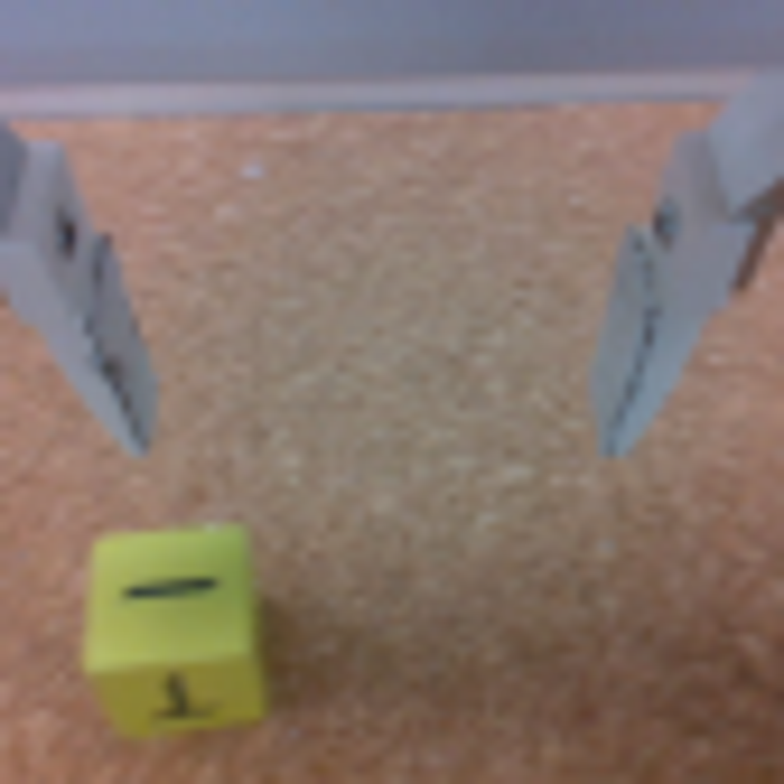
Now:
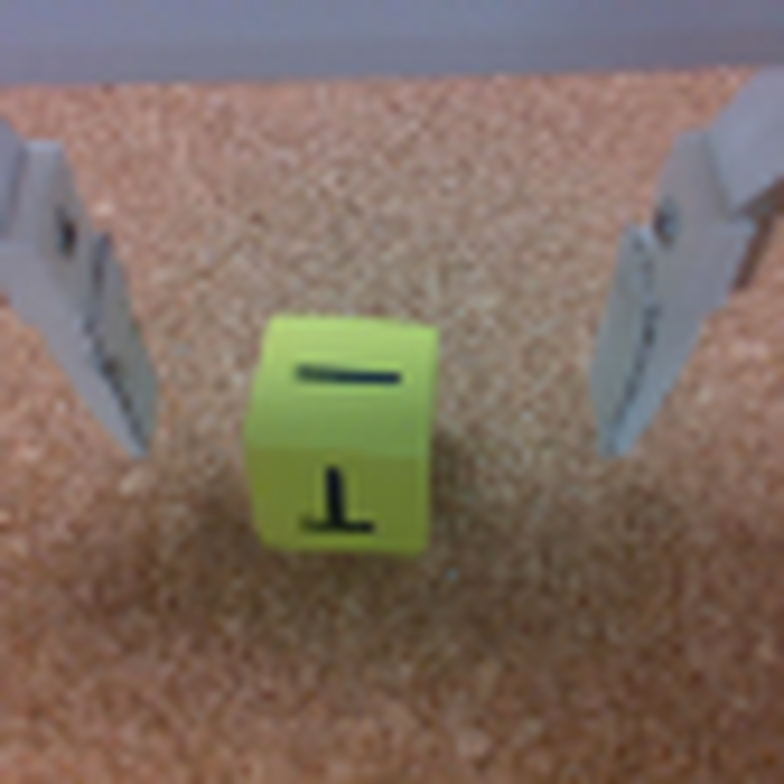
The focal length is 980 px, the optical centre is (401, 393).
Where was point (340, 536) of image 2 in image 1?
[189, 719]
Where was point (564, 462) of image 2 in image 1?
[373, 602]
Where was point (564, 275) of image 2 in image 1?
[355, 421]
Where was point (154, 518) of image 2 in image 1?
[17, 733]
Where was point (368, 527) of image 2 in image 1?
[210, 711]
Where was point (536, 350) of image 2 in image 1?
[339, 498]
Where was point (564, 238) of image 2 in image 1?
[351, 384]
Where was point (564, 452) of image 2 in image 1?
[372, 593]
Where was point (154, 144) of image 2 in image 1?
out of view
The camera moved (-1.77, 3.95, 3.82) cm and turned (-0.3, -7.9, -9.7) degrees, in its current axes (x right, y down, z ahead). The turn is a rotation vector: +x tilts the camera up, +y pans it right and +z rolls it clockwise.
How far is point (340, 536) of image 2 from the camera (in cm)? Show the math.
In image 1: (189, 719)
Lens distortion: small
Corrected for the turn = (189, 719) rotated by (0.3, 7.9, 9.7) degrees = (277, 678)
Shift in y = 678 - 536 = 142 px
Pixels from centre = 678 - 393 = 285 px
Depth = (focal length * move down - pixels from centre * move ahead) / shift = (980 * 3.95 - 285 * 3.82) / 142 = (3871 - 1088.7) / 142 = 2782.3 / 142 = 19.6 cm
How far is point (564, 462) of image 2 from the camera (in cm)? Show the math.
In image 1: (373, 602)
Lens distortion: small
Corrected for the turn = (373, 602) rotated by (0.3, 7.9, 9.7) degrees = (473, 601)
Shift in y = 601 - 462 = 139 px
Pixels from centre = 601 - 393 = 208 px
Depth = (focal length * move down - pixels from centre * move ahead) / shift = (980 * 3.95 - 208 * 3.82) / 139 = (3871 - 794.56) / 139 = 3076.44 / 139 = 22.1 cm
